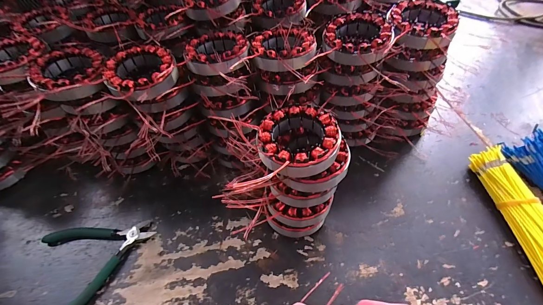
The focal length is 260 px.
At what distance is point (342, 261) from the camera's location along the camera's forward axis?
335 mm

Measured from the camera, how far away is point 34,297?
12.84 inches

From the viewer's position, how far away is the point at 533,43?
2.007 feet

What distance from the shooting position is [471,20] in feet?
2.26

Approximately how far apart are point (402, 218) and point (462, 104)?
287 millimetres

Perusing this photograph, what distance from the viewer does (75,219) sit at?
397mm

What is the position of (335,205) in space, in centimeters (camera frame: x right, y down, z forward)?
(9.6, 8.0, 38.9)

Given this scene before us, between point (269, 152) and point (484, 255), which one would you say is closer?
point (269, 152)

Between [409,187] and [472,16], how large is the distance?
61.3cm

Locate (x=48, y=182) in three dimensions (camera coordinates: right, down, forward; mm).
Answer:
(-370, 50, 432)

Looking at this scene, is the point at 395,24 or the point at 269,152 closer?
the point at 269,152

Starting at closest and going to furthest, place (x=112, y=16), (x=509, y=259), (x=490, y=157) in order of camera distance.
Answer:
1. (x=509, y=259)
2. (x=490, y=157)
3. (x=112, y=16)

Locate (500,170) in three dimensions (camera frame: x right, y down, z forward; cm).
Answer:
(32.4, 2.5, 36.8)

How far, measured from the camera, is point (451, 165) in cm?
41.9

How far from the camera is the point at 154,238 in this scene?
0.37 meters

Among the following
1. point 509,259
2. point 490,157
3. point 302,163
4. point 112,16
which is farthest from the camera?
point 112,16

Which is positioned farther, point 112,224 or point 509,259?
point 112,224

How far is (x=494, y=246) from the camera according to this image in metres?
0.33

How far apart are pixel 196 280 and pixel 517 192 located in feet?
1.44

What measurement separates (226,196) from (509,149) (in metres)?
0.44

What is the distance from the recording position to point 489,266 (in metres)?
0.32

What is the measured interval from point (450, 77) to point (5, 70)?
75.3 centimetres

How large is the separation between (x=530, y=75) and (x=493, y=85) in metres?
0.09
